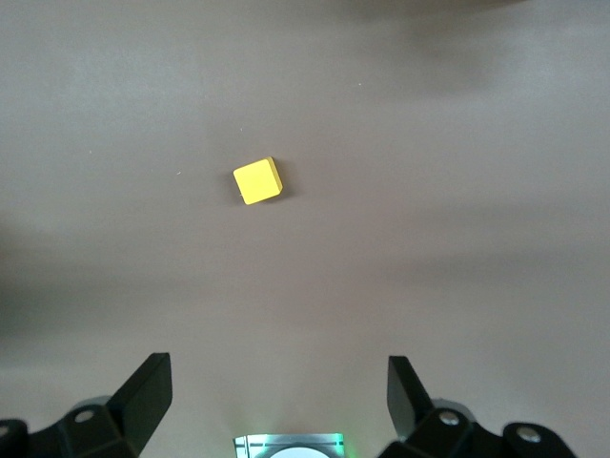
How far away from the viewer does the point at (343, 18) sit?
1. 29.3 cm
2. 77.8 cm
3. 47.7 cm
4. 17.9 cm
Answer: 3. 47.7 cm
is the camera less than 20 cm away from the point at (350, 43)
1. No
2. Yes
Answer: 1. No
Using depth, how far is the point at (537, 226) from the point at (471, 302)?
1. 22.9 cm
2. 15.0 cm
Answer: 2. 15.0 cm
